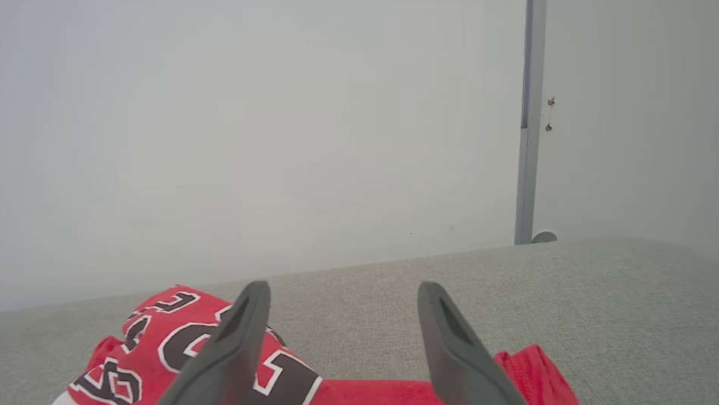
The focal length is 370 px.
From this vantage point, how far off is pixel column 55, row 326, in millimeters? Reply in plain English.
The distance between the lens and pixel column 55, row 326 is 373 mm.
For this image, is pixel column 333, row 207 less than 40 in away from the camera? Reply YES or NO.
YES
